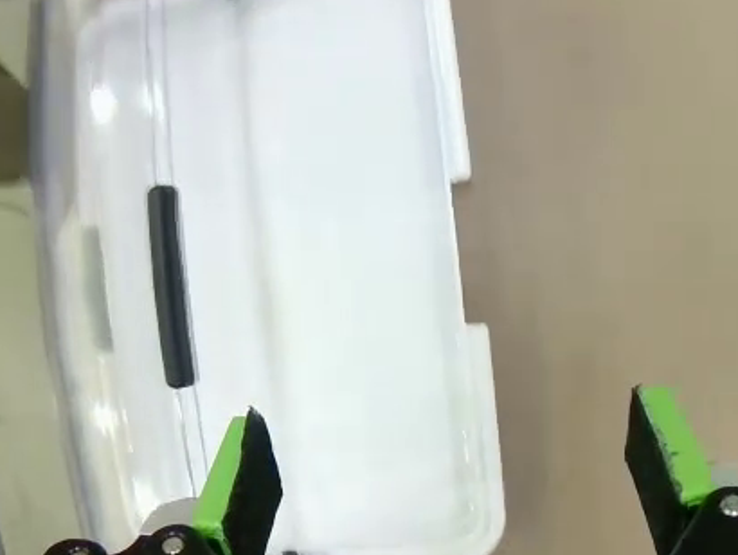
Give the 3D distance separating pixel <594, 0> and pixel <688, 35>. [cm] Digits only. 7.6
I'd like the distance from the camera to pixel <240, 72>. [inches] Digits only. 18.5
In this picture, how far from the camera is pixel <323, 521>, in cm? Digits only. 47.8
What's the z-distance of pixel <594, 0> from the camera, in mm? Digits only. 430
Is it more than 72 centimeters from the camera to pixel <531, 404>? No
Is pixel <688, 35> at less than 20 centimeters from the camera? No
